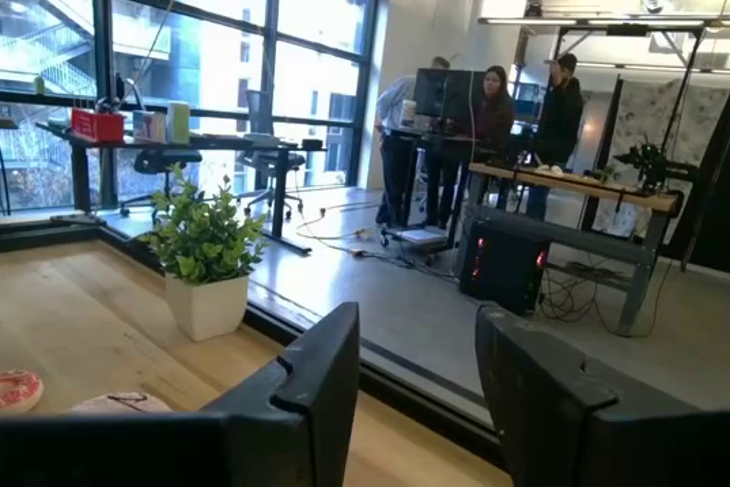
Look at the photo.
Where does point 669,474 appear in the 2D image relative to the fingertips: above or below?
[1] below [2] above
1
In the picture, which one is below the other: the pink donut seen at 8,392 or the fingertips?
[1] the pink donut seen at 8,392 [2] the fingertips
1
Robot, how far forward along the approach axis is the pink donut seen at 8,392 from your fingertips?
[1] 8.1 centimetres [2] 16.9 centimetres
2
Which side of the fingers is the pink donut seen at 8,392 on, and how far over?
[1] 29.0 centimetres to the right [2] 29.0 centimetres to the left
2
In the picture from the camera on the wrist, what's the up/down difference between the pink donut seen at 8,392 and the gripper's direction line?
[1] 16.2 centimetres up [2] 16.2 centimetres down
2
